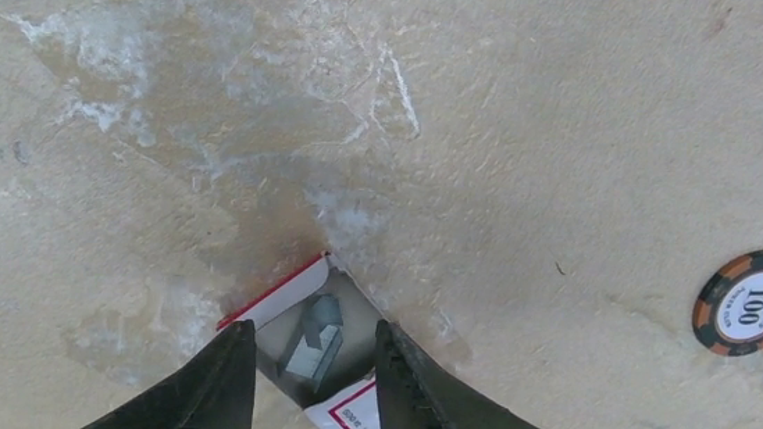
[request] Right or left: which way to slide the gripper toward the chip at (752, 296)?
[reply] Right, I think.
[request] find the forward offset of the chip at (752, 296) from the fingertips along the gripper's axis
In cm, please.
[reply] Estimated 4.6 centimetres.
